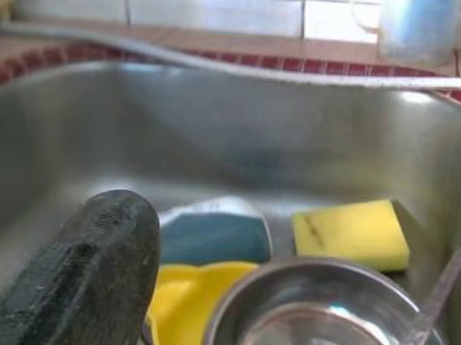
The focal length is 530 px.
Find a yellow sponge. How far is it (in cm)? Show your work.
Position in the image: (352, 236)
Edges: (296, 247), (405, 233)
Apparent span = sqrt((405 - 296)^2 + (247 - 233)^2) = 110 px
True span: about 9.1 cm
Depth = focal length * true span / apparent span = 530 * 9.1 / 110 = 43.8 cm
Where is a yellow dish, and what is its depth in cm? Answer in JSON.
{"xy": [185, 307], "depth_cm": 35.8}
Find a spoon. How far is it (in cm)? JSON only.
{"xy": [422, 320], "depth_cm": 31.7}
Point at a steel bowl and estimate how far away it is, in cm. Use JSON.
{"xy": [323, 341], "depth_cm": 32.8}
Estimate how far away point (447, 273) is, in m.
0.332
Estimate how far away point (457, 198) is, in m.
0.396
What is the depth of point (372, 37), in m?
0.496
